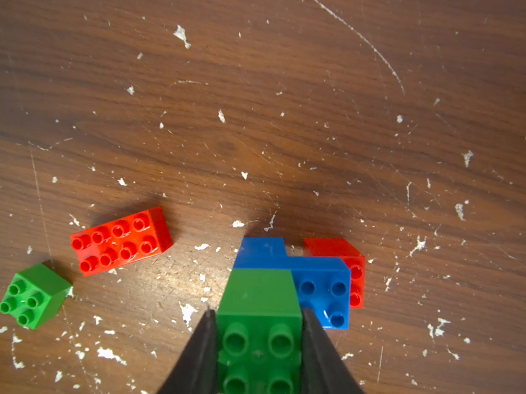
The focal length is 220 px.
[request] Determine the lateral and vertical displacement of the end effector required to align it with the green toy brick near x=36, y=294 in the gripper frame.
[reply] 16.4cm to the left / 4.7cm down
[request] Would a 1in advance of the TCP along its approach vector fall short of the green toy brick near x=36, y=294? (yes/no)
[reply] yes
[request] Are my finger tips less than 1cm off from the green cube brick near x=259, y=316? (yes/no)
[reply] no
